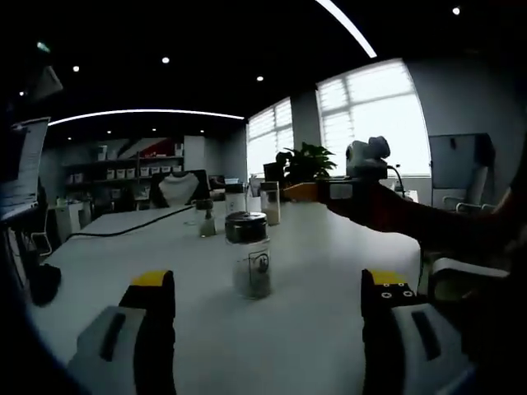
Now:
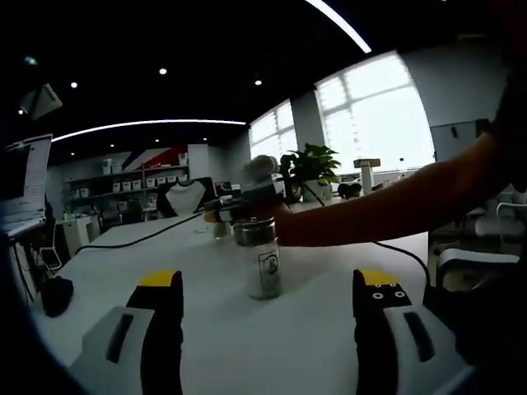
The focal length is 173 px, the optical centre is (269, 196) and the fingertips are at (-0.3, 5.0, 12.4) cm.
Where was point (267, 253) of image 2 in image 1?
[257, 252]
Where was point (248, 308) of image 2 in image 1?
[238, 306]
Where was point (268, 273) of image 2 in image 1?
[257, 272]
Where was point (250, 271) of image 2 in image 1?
[240, 269]
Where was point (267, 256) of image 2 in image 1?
[257, 255]
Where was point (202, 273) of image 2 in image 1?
[192, 267]
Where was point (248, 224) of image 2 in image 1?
[240, 220]
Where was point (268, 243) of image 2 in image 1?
[259, 242]
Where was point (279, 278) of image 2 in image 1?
[269, 278]
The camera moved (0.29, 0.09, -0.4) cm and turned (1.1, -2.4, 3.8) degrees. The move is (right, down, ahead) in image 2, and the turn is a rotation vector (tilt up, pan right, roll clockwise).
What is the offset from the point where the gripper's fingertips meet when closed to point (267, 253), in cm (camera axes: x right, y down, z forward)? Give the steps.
Same point in image 1: (257, 252)
Lens distortion: small
With the camera's turn undone = (257, 252) rotated by (-1.1, 2.4, -3.8) degrees = (268, 256)
Parallax in y = 256 - 253 = 3 px, too small to triangulate
Estimated depth ≈ 16.2 cm
Right of the camera ≈ -0.2 cm
Down from the camera ≈ 5.5 cm
From the fingertips = (right, down, depth) - fingertips = (-0.2, 5.5, 16.2) - (-0.3, 5.0, 12.4) = (0.1, 0.5, 3.8) cm
Between the fingers? no
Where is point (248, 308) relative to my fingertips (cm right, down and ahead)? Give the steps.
Same point in image 1: (238, 306)
Lens distortion: too large to triangulate
Estimated depth ≈ 14.9 cm
Right of the camera ≈ -2.1 cm
Down from the camera ≈ 11.3 cm
From the fingertips = (right, down, depth) - fingertips = (-2.1, 11.3, 14.9) - (-0.3, 5.0, 12.4) = (-1.8, 6.3, 2.5) cm
Between the fingers? no
